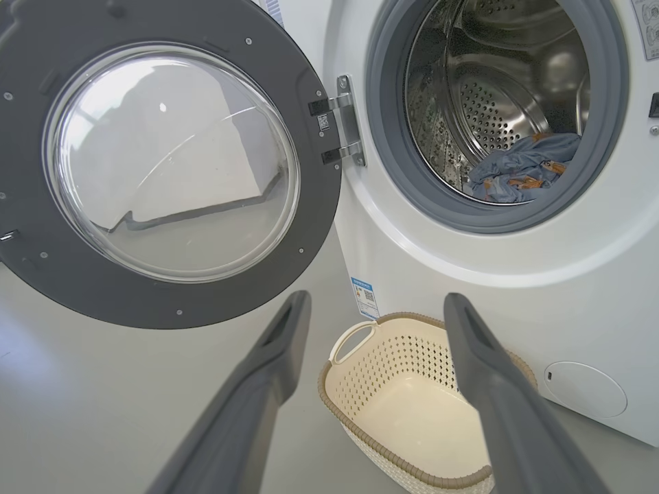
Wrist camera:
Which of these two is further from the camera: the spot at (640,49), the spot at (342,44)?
the spot at (342,44)

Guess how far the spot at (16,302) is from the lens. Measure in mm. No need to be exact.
approximately 1364 millimeters

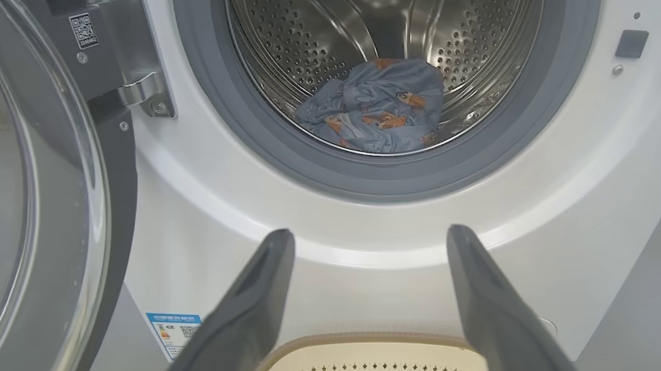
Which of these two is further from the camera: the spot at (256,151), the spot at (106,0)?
the spot at (256,151)

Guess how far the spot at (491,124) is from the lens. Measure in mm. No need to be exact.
approximately 341 millimeters

